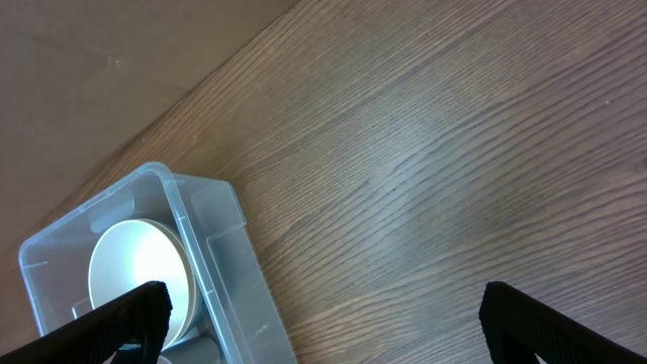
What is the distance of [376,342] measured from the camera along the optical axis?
40.1 centimetres

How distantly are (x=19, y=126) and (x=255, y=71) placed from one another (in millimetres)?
291

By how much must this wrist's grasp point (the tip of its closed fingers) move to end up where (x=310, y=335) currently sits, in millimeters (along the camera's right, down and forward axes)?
(-13, 169, 337)

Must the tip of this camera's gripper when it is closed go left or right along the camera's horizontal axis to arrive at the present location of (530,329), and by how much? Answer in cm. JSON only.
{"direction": "right", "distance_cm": 4.7}

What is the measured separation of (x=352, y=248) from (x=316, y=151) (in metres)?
0.132

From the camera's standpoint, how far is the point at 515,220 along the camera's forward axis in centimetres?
34.8

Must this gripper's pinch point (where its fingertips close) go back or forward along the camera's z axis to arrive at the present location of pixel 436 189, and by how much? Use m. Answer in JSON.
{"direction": "forward", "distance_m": 0.281}

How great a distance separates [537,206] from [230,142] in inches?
15.33

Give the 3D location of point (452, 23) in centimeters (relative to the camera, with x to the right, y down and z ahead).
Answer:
(14.9, -17.7, 36.8)

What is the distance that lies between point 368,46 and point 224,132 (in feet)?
0.764

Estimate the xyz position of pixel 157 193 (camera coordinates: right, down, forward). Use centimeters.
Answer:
(-20.1, 1.6, 40.2)

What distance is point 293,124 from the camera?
0.439 metres

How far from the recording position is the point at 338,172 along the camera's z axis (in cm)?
41.8

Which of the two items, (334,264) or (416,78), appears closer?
(416,78)

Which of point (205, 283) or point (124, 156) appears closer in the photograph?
point (205, 283)

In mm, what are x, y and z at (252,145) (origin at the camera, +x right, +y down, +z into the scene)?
(-96, -50, 462)

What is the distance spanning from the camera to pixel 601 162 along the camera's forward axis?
1.055ft

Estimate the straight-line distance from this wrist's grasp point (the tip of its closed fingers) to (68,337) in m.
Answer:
0.058

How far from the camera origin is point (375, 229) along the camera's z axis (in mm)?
401

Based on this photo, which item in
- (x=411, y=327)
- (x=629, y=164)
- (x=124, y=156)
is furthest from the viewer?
(x=124, y=156)

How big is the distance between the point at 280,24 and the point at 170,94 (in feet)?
0.629

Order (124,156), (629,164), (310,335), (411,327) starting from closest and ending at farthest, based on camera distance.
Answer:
(629,164), (411,327), (310,335), (124,156)

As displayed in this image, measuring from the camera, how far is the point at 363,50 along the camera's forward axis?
405mm

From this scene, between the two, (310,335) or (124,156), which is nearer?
(310,335)

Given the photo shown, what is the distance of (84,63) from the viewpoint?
35.3 cm

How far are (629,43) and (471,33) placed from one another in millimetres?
141

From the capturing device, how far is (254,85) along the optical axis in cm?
46.0
